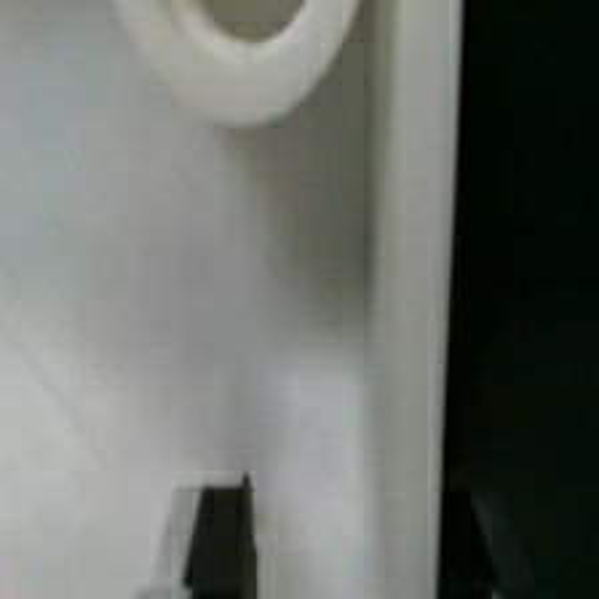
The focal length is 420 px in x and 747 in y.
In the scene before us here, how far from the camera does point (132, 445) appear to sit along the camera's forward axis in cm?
9.1

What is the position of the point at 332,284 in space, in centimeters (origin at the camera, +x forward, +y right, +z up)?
(8.3, 0.6, 0.1)

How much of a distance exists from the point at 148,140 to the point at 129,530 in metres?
0.05

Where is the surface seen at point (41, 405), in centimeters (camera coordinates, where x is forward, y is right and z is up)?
(9.0, -5.5, -1.3)

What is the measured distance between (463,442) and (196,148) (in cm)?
6.1

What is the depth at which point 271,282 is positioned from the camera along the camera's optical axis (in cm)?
8.4

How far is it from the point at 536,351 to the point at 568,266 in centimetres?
1.0

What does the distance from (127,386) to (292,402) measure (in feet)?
0.11

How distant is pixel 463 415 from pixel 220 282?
0.05m

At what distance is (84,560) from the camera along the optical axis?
9.6 cm

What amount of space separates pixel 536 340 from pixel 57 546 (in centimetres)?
10.4

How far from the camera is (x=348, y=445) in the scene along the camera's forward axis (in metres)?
0.09

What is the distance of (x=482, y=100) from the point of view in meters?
0.07

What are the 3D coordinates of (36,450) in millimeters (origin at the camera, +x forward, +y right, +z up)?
(91, -58, -19)

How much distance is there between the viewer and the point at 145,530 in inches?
3.71

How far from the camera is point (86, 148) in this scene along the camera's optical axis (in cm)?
8.0

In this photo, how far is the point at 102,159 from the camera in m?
0.08

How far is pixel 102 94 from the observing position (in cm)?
7.8
